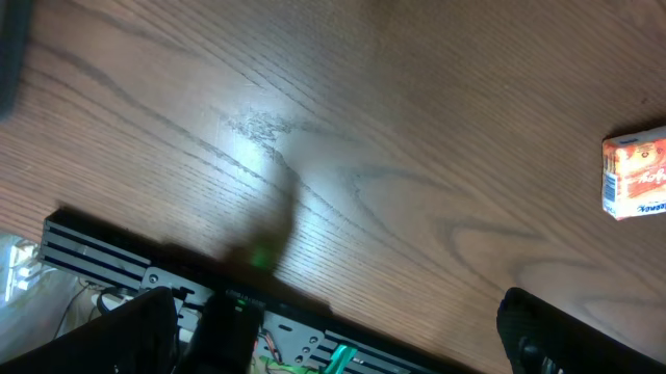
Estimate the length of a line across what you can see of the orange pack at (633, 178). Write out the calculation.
Physical span ≈ 7.3 cm
Endpoints: (633, 134), (633, 215)
Span in pixels = 215 - 134 = 81 px
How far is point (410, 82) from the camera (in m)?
0.278
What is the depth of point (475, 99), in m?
0.284
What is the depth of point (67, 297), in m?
0.387
